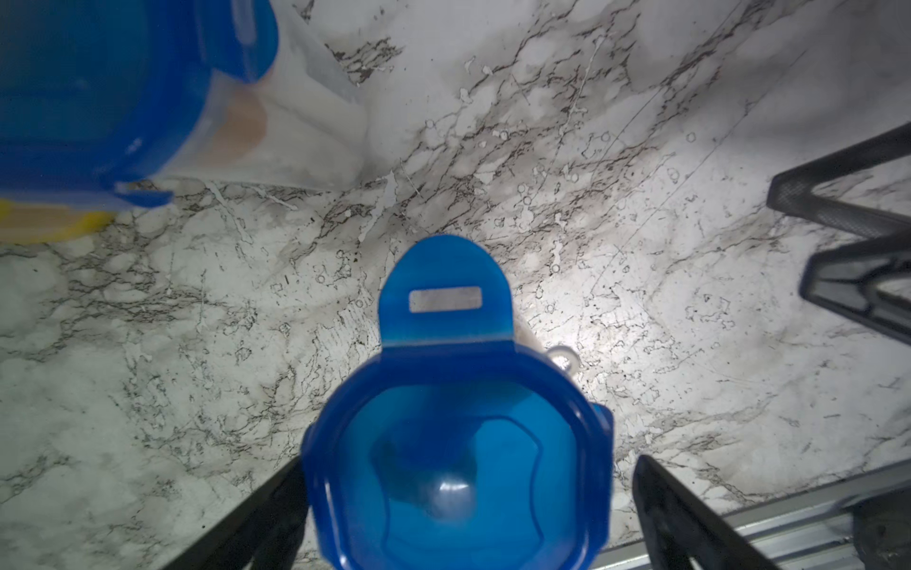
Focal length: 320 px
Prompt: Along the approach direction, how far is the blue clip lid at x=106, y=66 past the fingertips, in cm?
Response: Approx. 1.6cm.

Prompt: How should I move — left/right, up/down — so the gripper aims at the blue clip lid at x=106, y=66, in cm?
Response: 7.4cm left; 9.7cm up.

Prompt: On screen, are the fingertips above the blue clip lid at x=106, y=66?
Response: No.

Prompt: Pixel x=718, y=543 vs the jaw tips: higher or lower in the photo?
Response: Lower.

